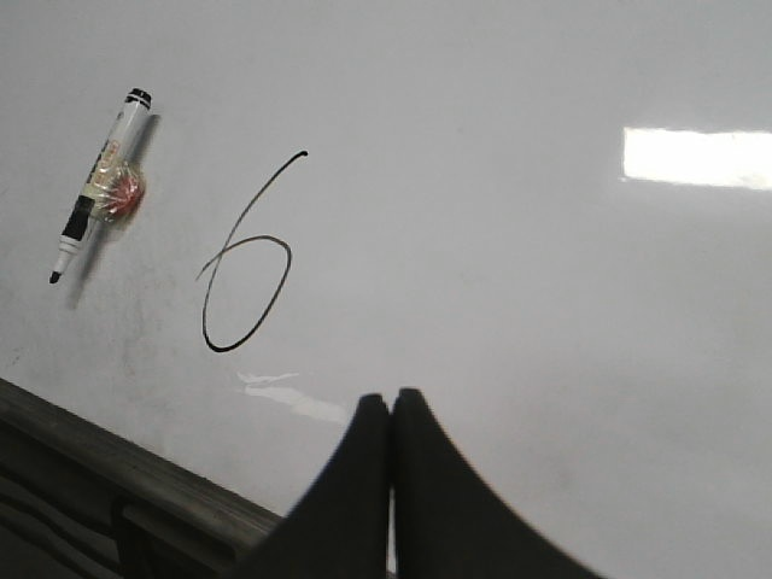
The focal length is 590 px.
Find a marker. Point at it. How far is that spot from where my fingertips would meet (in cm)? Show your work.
Where the fingertips would meet: at (394, 437), depth ≈ 11.7 cm
Marker: at (124, 133), depth ≈ 39.4 cm
Ahead = object depth - fingertip depth = 39.4 - 11.7 = 27.7 cm
Right of the fingertips ≈ -17.7 cm
Down from the fingertips ≈ -12.7 cm
Distance = √(ahead² + right² + down²) = √(27.7² + (-17.7)² + (-12.7)²) = 35.2 cm
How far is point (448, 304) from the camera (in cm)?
27.3
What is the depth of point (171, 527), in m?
0.314
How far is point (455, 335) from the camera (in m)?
0.267
